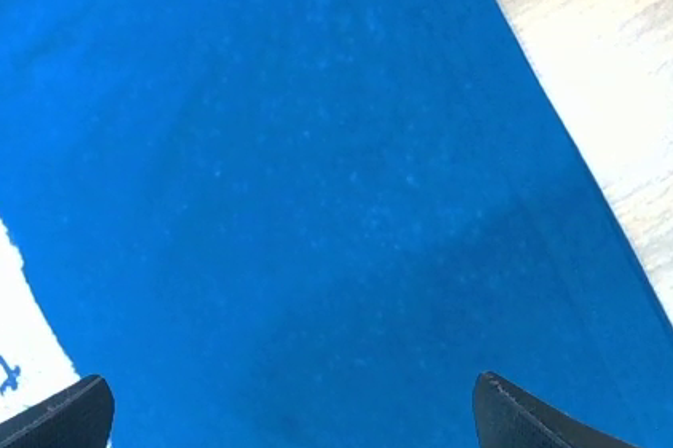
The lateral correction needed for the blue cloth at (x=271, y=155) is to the left.
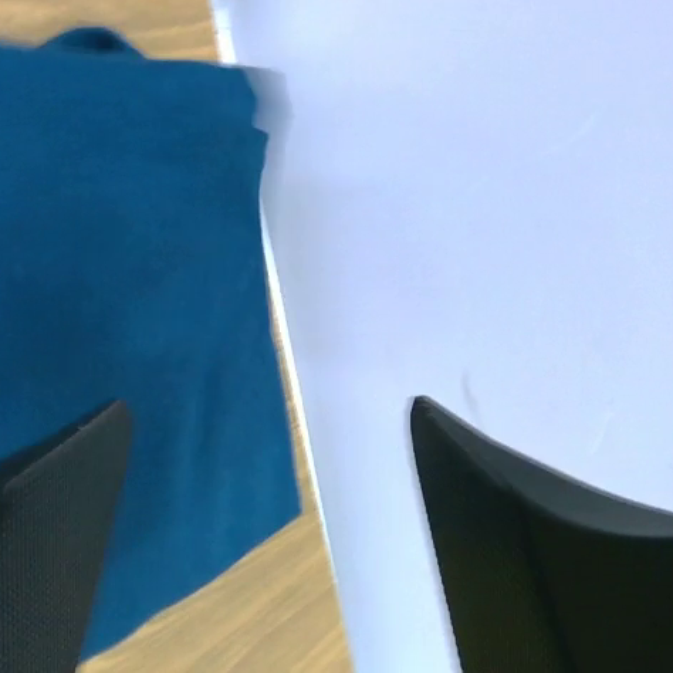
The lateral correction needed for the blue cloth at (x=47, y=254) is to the left.
